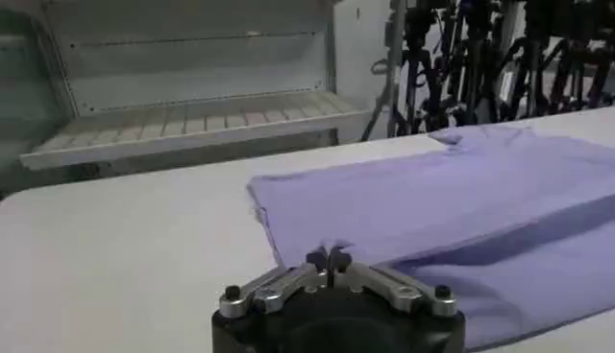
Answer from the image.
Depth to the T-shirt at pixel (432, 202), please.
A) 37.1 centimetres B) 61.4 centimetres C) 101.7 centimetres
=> A) 37.1 centimetres
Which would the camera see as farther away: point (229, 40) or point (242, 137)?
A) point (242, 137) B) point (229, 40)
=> B) point (229, 40)
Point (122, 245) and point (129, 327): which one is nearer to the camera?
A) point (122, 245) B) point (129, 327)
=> B) point (129, 327)
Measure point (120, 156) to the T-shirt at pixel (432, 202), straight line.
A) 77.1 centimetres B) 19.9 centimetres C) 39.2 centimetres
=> A) 77.1 centimetres
